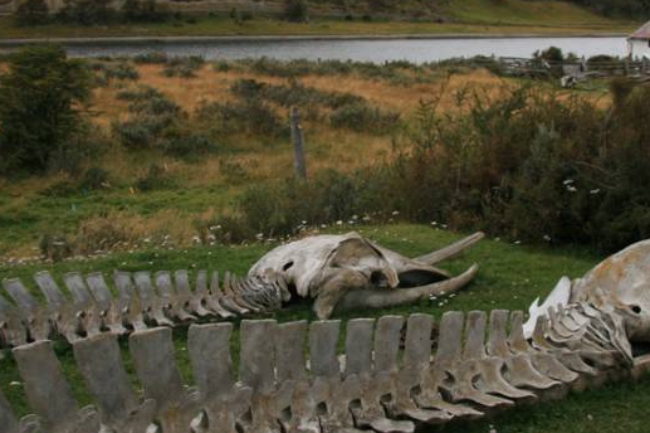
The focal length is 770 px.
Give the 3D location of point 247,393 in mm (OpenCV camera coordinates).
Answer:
(-377, 875, 3978)

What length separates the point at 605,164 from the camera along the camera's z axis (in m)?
9.18

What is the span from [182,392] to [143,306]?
2362 mm

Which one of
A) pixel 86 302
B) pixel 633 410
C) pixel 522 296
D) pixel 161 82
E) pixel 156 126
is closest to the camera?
pixel 633 410

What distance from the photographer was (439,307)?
7.01 metres

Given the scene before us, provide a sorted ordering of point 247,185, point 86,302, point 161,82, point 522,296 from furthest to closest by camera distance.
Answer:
1. point 161,82
2. point 247,185
3. point 522,296
4. point 86,302

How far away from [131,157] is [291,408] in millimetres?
16063

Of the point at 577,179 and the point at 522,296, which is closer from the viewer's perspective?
the point at 522,296

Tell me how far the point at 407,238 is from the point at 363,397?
17.5 ft

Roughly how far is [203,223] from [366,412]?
26.7 feet

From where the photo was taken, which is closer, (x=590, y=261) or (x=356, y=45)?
(x=590, y=261)

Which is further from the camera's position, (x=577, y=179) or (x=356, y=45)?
(x=356, y=45)

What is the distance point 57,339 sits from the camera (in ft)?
20.1

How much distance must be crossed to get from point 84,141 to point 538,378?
16.7 meters

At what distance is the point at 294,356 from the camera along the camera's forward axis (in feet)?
13.7

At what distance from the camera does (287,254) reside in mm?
7087

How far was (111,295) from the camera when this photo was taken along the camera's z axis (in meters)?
6.30

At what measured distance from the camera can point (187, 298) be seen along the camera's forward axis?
250 inches

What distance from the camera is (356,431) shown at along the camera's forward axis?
13.7ft

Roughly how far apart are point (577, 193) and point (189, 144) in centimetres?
1312

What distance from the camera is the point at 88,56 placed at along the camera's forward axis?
1807 inches

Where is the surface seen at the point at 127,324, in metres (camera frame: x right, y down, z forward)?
(-1.44, 0.79, 5.99)

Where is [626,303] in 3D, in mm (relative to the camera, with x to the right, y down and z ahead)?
(2271, 665, 5627)
